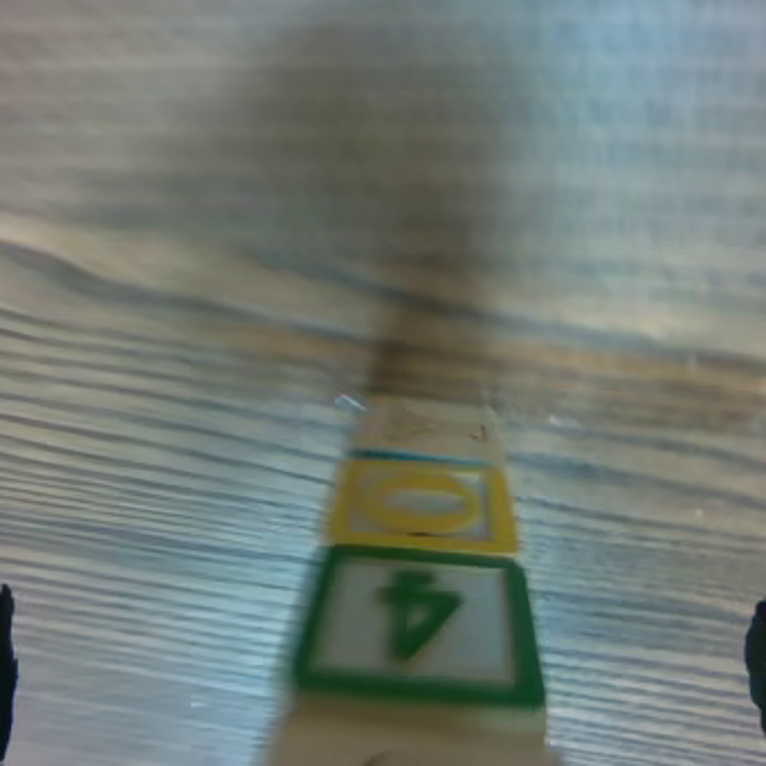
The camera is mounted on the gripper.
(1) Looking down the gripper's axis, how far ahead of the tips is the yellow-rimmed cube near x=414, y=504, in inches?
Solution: 1.0
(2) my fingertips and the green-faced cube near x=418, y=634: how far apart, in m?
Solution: 0.009
